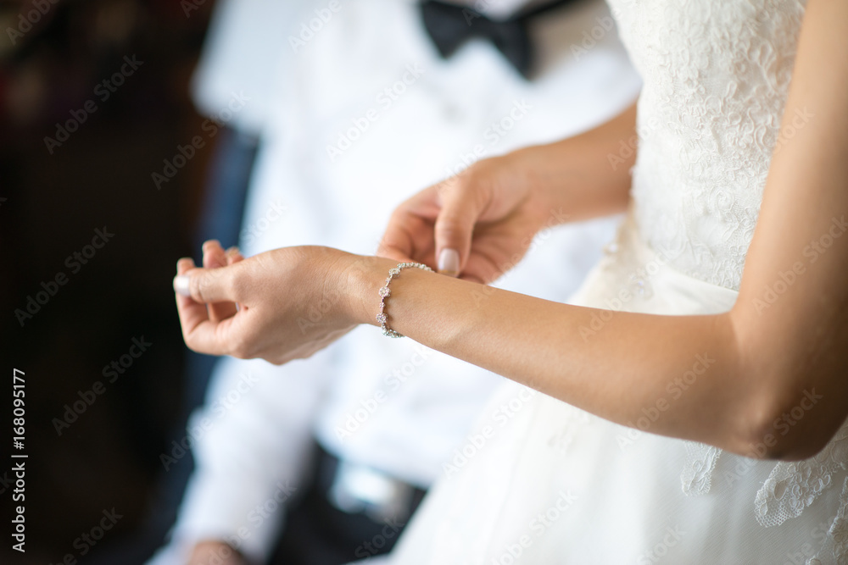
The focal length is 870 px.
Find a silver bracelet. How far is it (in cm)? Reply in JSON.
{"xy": [388, 293], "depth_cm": 52.9}
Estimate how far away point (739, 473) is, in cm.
55.7
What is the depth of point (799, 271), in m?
0.43
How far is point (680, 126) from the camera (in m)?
0.57
